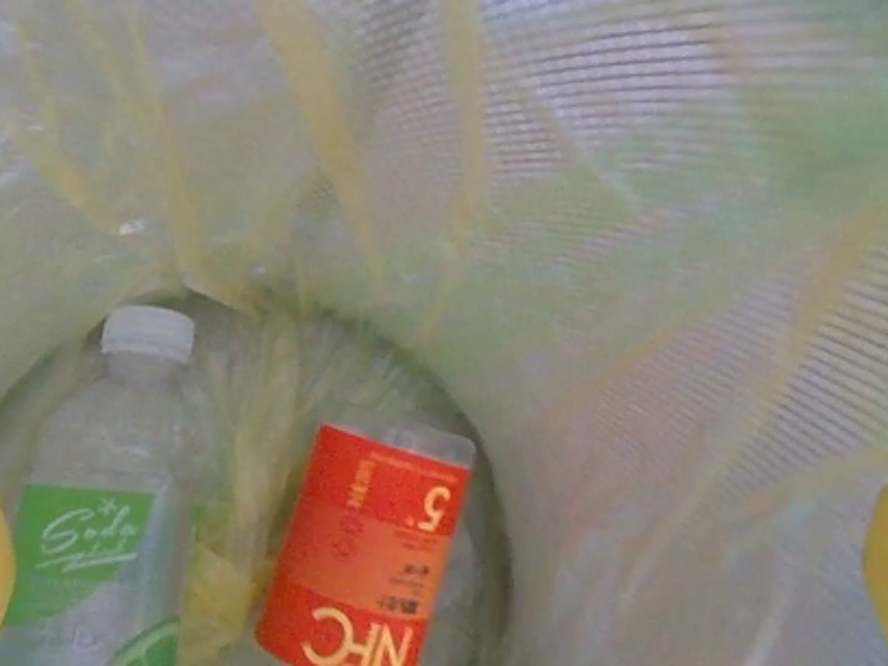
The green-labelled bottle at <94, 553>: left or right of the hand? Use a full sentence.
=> Horizontally, the green-labelled bottle at <94, 553> is offset from the gripper to the left.
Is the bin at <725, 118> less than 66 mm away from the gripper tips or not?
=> No.
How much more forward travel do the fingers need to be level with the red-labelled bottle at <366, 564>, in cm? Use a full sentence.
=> The fingertips would draw level with the red-labelled bottle at <366, 564> after a forward move of 13.6 cm.
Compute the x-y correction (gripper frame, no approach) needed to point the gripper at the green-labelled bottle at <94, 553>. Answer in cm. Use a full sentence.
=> The in-plane displacement from the gripper axis to the green-labelled bottle at <94, 553> amounts to 10.5 cm to the left and 14.1 cm down.
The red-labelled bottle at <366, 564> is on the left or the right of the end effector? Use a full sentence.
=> To bring the tool in line with the red-labelled bottle at <366, 564>, nudge it left.
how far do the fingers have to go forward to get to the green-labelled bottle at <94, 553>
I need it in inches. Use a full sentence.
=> Along the tool axis, the green-labelled bottle at <94, 553> sits beyond the tool tip by 4.9 in.
